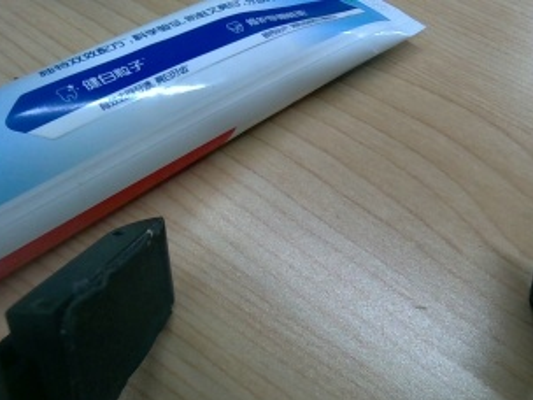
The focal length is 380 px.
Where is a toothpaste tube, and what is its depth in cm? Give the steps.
Location: (71, 139)
Opposite edges: (109, 40), (183, 166)
Size in the image = sqrt((183 - 109)**2 + (166 - 40)**2) = 146 px
True size ~ 3.7 cm
Depth = focal length * true size / size in the image = 380 * 3.7 / 146 = 9.6 cm
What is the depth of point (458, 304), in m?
0.10
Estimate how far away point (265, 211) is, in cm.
11.0
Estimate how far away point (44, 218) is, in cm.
9.0
